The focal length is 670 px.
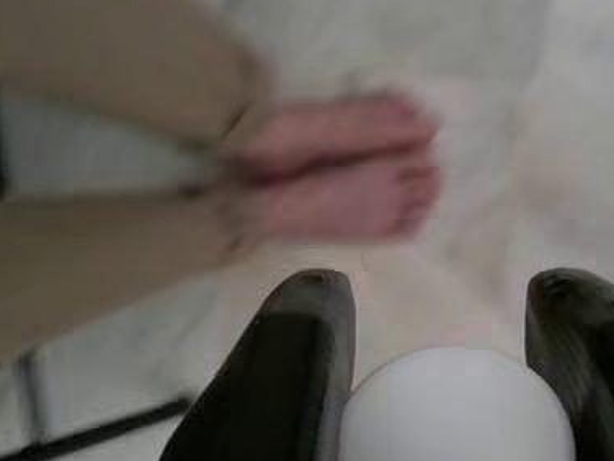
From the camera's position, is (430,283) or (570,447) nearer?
(570,447)

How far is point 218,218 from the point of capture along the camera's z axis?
23.28 inches

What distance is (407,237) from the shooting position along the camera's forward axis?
670 mm

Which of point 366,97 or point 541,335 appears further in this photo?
point 366,97

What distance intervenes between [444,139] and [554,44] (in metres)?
0.141

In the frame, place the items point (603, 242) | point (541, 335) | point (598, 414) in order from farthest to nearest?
point (603, 242), point (541, 335), point (598, 414)

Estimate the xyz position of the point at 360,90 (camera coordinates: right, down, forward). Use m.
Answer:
(0.058, -0.150, 0.709)

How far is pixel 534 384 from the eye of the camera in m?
0.073

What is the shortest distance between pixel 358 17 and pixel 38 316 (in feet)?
1.521

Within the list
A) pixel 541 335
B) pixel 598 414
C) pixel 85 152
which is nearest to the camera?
pixel 598 414

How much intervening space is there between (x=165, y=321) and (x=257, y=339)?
2.556 ft

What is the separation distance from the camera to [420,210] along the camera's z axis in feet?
2.159

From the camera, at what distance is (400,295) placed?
671mm

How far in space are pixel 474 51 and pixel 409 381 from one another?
24.93 inches

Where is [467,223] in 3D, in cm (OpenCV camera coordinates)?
(16.1, -0.8, 64.8)

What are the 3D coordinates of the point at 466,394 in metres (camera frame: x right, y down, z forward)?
(0.018, 0.019, 0.073)

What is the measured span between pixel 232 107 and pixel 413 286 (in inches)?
10.03

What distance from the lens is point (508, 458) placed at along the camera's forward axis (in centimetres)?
6.7

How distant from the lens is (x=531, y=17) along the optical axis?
0.633 m

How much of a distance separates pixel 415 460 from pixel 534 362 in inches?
1.12

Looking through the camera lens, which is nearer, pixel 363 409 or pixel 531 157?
pixel 363 409

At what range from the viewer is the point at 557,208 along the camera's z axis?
612mm

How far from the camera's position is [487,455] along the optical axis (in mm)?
67
